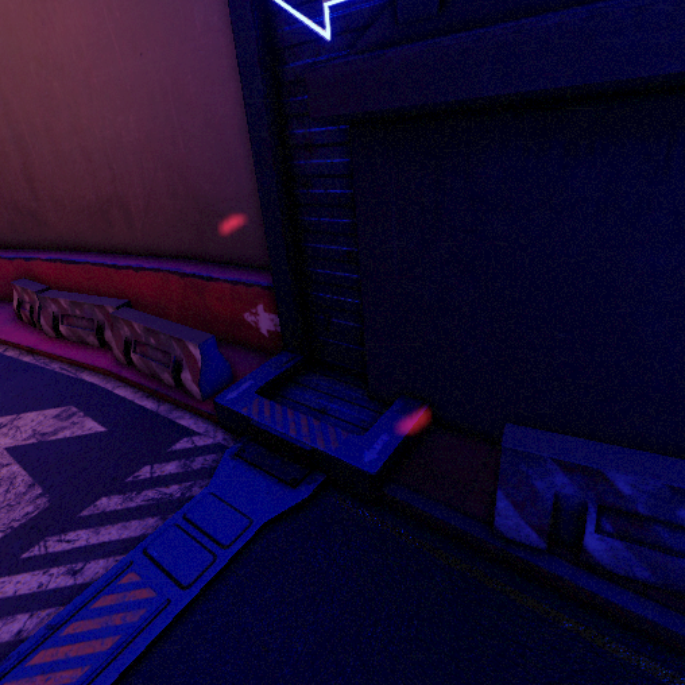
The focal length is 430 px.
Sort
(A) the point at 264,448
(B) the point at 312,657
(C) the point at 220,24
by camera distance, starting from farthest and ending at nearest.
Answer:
(C) the point at 220,24
(A) the point at 264,448
(B) the point at 312,657

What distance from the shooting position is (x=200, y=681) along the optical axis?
11.0 feet

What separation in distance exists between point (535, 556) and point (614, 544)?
0.59m

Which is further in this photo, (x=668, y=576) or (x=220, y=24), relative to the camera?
(x=220, y=24)

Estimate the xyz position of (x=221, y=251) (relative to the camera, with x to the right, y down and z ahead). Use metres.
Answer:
(-2.22, -1.68, 7.63)

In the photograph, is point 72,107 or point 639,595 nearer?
point 639,595

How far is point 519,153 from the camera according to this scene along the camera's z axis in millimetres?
3558

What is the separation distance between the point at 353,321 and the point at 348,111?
2.74 m

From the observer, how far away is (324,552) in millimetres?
4201

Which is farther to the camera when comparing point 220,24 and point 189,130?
point 189,130

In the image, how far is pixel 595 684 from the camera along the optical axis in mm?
3261

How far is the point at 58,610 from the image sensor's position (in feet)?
12.6

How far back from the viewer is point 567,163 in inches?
135

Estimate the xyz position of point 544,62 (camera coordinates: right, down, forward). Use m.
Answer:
(1.39, -1.95, 2.96)

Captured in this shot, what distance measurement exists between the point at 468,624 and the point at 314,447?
2.03 metres

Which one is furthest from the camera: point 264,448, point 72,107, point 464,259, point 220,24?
point 72,107

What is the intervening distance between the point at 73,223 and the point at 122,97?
362 centimetres

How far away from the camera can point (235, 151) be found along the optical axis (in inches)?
253

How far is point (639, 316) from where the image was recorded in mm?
3659

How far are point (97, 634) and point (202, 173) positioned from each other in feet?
20.7

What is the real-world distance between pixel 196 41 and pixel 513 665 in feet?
26.0

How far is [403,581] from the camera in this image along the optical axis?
12.9 feet

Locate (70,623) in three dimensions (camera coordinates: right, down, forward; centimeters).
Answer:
(-230, 235, 366)
